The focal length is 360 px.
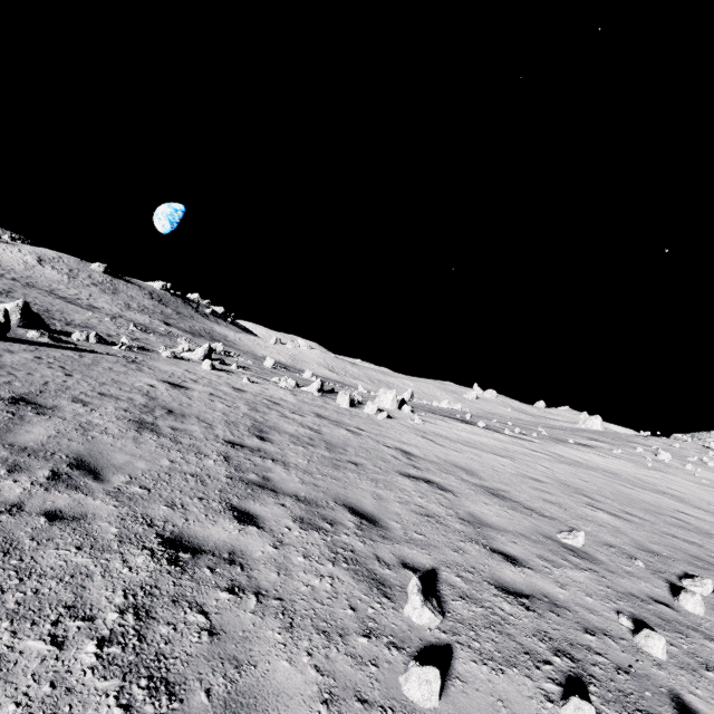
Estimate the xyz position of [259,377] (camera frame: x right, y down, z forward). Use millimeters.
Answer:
(-6404, 1354, 23422)

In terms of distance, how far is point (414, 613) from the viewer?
3637mm

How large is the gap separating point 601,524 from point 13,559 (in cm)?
1076

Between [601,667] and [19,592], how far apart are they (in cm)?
536

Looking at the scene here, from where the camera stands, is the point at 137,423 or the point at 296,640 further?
the point at 137,423

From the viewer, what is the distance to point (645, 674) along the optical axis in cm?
372

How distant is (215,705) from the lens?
232 cm

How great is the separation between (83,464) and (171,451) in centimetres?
149

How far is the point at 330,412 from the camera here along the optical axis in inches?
607

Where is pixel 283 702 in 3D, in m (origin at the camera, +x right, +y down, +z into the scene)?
(-0.50, 2.37, 2.45)

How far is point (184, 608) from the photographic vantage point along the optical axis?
303 cm

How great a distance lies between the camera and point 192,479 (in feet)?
18.2

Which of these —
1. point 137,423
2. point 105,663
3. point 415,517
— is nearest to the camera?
point 105,663

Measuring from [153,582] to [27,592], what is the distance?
88 cm

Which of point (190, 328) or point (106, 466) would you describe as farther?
point (190, 328)

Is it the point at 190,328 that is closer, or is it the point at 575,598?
the point at 575,598

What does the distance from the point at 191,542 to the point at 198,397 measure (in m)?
8.54

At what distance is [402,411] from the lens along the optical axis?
67.7 ft

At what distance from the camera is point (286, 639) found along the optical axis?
9.77ft

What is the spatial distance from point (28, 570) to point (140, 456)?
3013 mm

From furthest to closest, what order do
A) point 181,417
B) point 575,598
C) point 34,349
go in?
point 34,349
point 181,417
point 575,598

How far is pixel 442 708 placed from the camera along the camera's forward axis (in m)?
2.71

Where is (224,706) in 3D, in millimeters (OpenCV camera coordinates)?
(-861, 2277, 2324)
